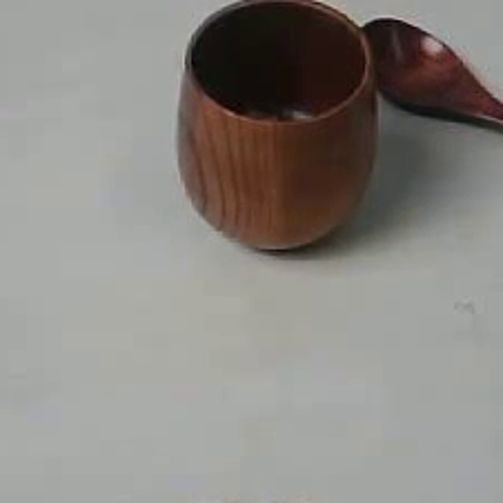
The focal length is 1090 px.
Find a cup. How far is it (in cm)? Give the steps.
Location: (268, 188)
Endpoints: (179, 122), (375, 122)
Size in pixels = 375 − 179 = 196 px
Physical size ≈ 6.9 cm
Distance = focal length × physical size ÷ size in pixels = 1090 × 6.9 ÷ 196 = 38.4 cm
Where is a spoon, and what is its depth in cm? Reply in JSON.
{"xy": [421, 72], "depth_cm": 47.5}
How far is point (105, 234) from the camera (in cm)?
43.4
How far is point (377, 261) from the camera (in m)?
0.430
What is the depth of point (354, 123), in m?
0.378
